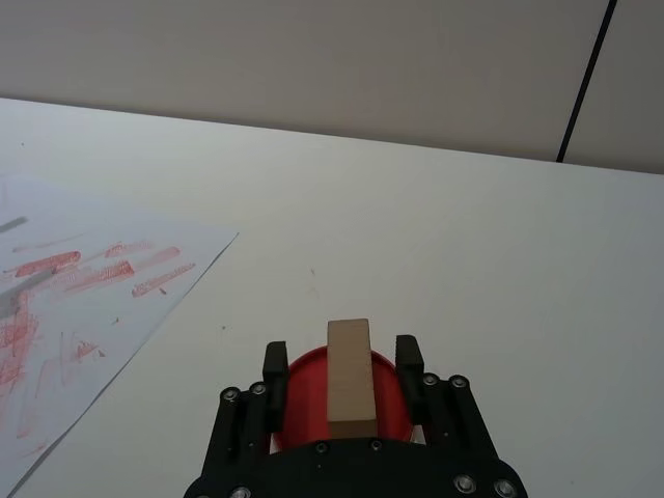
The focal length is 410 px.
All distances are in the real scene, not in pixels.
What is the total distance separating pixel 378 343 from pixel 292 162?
0.198 metres

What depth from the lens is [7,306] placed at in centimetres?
25.9

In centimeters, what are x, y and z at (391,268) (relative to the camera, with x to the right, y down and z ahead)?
(3.7, 1.2, 26.2)

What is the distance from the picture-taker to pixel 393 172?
33.6cm

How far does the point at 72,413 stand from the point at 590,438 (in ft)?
0.801

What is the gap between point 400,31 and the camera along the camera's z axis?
33.4 centimetres

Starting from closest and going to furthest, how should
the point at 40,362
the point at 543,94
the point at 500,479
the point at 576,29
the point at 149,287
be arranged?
1. the point at 500,479
2. the point at 40,362
3. the point at 149,287
4. the point at 576,29
5. the point at 543,94

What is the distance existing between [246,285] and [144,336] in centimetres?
6.5

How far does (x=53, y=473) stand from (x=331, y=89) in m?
0.345

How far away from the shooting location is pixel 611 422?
0.594ft

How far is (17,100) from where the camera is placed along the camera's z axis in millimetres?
530

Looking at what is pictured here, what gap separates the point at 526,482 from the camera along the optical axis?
16.4 centimetres

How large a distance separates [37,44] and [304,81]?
0.328 m

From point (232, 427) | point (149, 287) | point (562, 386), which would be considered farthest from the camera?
point (149, 287)

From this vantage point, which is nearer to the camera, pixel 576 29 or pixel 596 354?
pixel 596 354

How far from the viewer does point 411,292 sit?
24.6cm

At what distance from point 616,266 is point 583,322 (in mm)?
56

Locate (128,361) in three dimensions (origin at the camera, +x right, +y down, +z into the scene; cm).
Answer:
(-11.3, 6.2, 22.2)

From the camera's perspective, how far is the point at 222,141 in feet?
1.302

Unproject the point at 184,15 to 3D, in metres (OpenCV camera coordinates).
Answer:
(-0.143, -0.223, 0.385)

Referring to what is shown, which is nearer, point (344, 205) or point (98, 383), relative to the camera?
point (98, 383)

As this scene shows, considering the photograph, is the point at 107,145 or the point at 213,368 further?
the point at 107,145

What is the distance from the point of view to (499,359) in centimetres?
20.8
